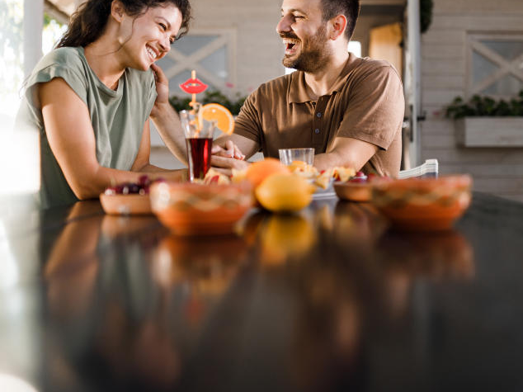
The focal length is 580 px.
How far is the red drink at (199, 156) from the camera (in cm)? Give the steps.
Edge pixels: (198, 137), (202, 180)
Physical size ≈ 9.7 cm
Apparent size = √((202 − 198)² + (180 − 137)²) = 43 px
Distance = focal length × physical size ÷ apparent size = 580 × 9.7 ÷ 43 = 130.8 cm
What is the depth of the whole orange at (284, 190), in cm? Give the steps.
Edge pixels: (255, 192), (313, 192)
Physical size ≈ 9.6 cm
Apparent size = 313 − 255 = 58 px
Distance = focal length × physical size ÷ apparent size = 580 × 9.6 ÷ 58 = 96.0 cm
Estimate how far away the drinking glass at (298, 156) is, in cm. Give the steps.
Edge pixels: (278, 157), (314, 156)
Physical size ≈ 8.7 cm
Apparent size = √((314 − 278)² + (157 − 156)²) = 36 px
Distance = focal length × physical size ÷ apparent size = 580 × 8.7 ÷ 36 = 140.2 cm
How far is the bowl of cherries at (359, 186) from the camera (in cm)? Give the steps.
Edge pixels: (333, 184), (393, 178)
Physical size ≈ 12.6 cm
Apparent size = √((393 − 333)² + (184 − 178)²) = 60 px
Distance = focal length × physical size ÷ apparent size = 580 × 12.6 ÷ 60 = 121.8 cm
